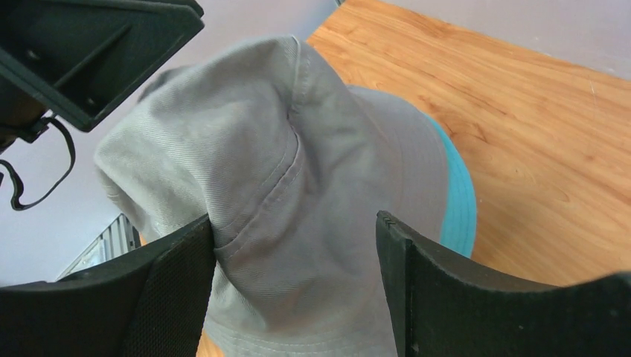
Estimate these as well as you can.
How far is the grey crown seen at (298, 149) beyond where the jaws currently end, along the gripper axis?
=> About 24 mm
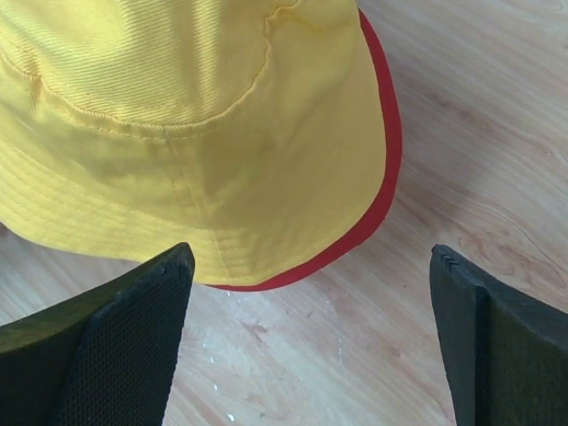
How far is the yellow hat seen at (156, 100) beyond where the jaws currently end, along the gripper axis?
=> About 22 mm
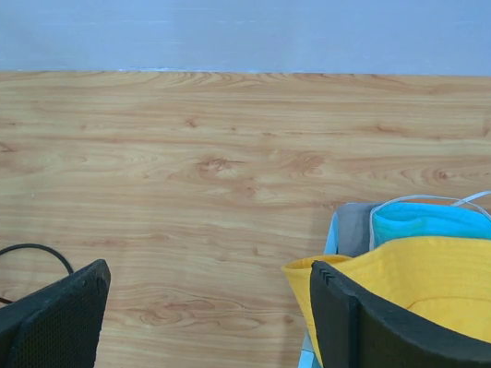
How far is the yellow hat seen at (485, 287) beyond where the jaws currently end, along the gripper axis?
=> About 76 mm
